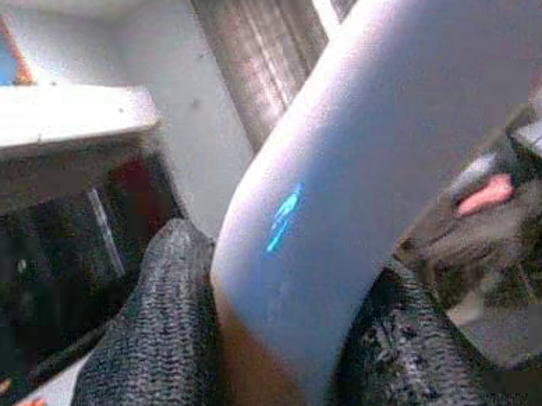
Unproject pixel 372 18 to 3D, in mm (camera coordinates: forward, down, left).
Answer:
(70, -22, -12)

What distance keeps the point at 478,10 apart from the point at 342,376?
4.6 cm

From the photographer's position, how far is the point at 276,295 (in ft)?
0.23

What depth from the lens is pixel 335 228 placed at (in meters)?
0.07

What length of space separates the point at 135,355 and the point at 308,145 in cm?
3.2

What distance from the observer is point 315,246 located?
0.228 ft

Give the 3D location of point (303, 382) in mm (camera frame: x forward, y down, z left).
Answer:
(74, 23, -4)

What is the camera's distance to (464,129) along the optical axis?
70 mm

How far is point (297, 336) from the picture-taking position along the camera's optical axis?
7.2cm

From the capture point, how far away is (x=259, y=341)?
7.3cm

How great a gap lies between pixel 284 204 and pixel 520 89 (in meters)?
0.03

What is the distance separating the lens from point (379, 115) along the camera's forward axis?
0.223 feet

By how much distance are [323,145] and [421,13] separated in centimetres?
1.9

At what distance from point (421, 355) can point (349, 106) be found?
0.03 m

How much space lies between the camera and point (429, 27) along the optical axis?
0.07 meters

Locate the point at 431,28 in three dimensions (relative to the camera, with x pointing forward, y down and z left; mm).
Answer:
(67, -20, -18)

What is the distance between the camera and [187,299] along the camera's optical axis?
0.07 meters
